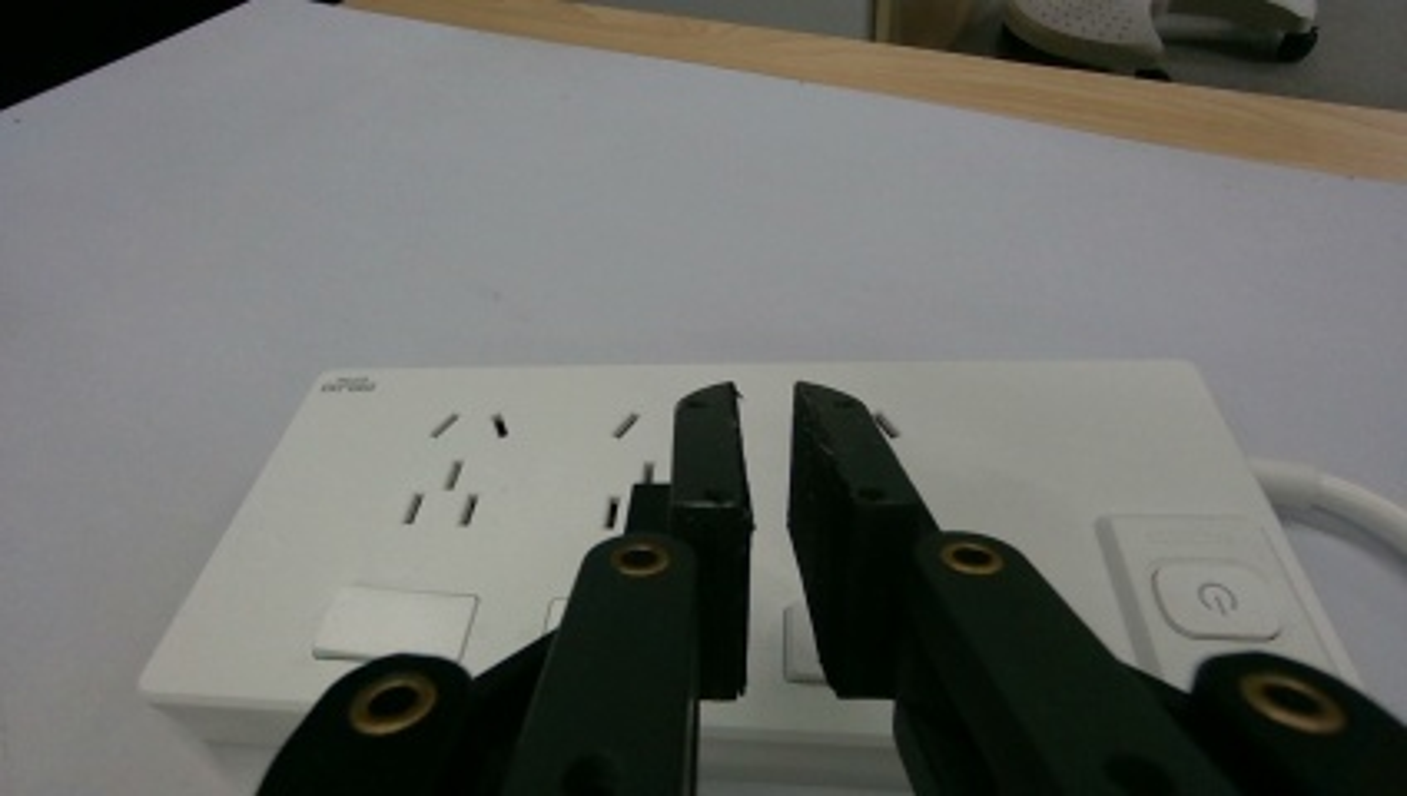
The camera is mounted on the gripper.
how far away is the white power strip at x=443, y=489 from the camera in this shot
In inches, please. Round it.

6 in

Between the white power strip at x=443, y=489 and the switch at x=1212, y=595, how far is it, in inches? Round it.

6 in

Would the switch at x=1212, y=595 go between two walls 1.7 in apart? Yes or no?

yes

